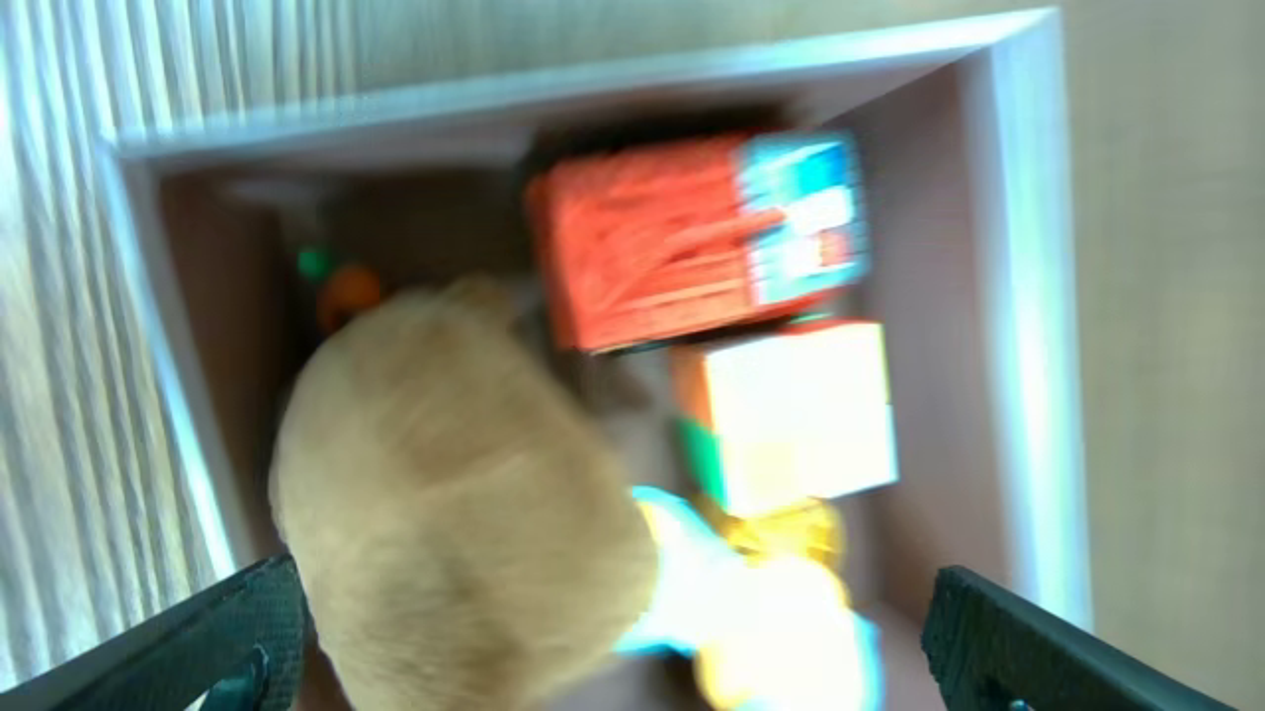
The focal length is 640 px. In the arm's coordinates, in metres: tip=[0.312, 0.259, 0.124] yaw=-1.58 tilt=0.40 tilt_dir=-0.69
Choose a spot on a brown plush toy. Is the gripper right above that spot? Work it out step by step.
Brown plush toy: pixel (463, 526)
Where the gripper would land: (572, 488)
Gap right in the picture ≈ -0.023 m
Gap up in the picture ≈ -0.003 m
Picture right, in the arm's axes = (cos(yaw), sin(yaw)) = (cos(-1.58), sin(-1.58)) = (-0.009, -1.000)
Picture up, in the arm's axes = (-sin(yaw), cos(yaw)) = (1.000, -0.009)
Move = gap right × picture right + gap up × picture up = -0.023 × (-0.009, -1.000) + (-0.003) × (1.000, -0.009) = (-0.003, 0.023) m
New position = tip + move = (0.312, 0.259) + (-0.003, 0.023) = (0.309, 0.282) m
Distance to move = √((-0.003)² + 0.023²) = 0.023 m
Lined up (within 0.02 m)? 0.023 ≥ 0.02, so no
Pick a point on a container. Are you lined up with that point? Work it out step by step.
Container: pixel (959, 257)
Where the gripper would land: (572, 488)
Gap right in the picture ≈ 0.111 m
Gap up in the picture ≈ 0.052 m
Picture right, in the arm's axes = (cos(yaw), sin(yaw)) = (cos(-1.58), sin(-1.58)) = (-0.009, -1.000)
Picture up, in the arm's axes = (-sin(yaw), cos(yaw)) = (1.000, -0.009)
Move = gap right × picture right + gap up × picture up = 0.111 × (-0.009, -1.000) + 0.052 × (1.000, -0.009) = (0.051, -0.111) m
New position = tip + move = (0.312, 0.259) + (0.051, -0.111) = (0.363, 0.148) m
Distance to move = √(0.051² + (-0.111)²) = 0.122 m
Lined up (within 0.02 m)? 0.122 ≥ 0.02, so no
